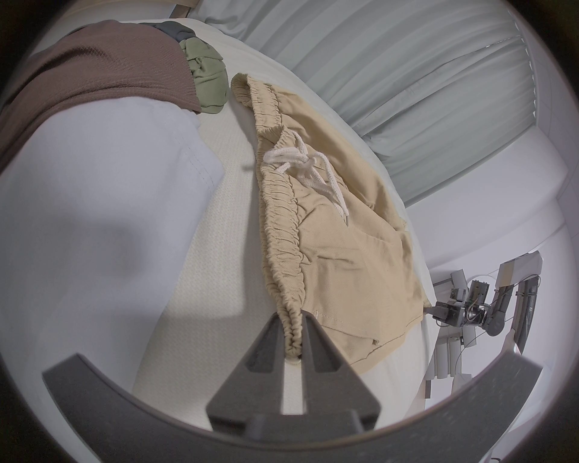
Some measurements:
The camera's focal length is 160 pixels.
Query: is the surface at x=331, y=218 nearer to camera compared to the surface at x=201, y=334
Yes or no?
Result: no
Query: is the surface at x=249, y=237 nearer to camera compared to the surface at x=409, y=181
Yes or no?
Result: yes
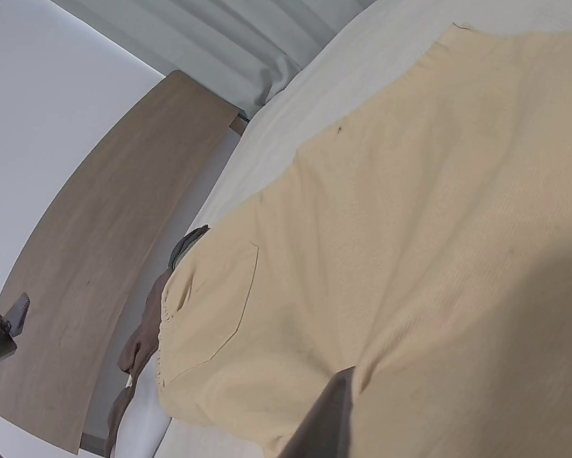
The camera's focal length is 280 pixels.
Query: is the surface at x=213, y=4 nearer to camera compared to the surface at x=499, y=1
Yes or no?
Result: no
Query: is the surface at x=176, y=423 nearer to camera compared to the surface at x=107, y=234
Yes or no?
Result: yes
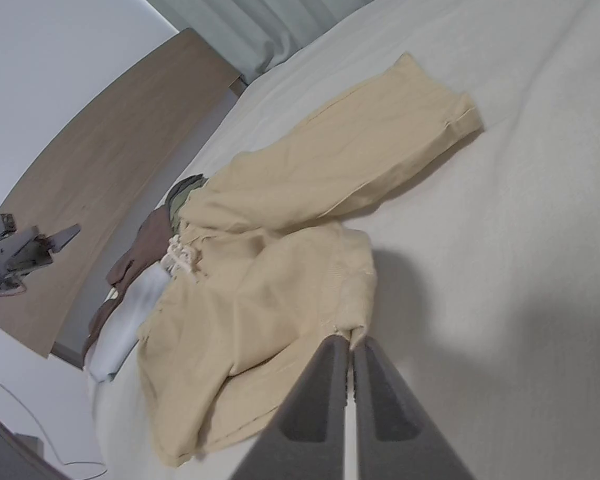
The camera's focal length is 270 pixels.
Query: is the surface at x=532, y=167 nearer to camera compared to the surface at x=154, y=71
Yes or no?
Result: yes
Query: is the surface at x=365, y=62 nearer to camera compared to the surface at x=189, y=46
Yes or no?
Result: yes
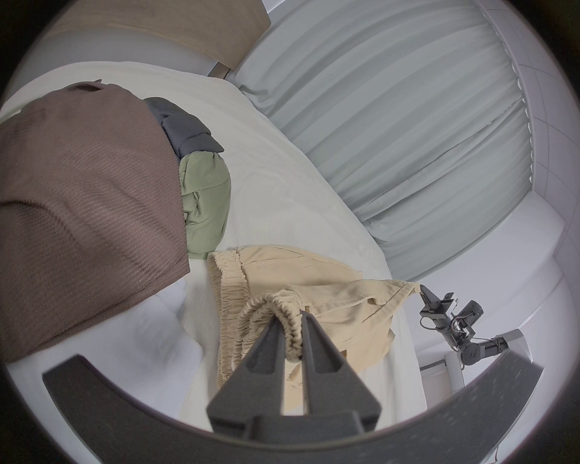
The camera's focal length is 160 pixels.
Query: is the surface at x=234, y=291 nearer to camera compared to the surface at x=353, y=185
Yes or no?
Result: yes
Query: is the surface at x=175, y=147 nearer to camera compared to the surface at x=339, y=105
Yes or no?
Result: yes
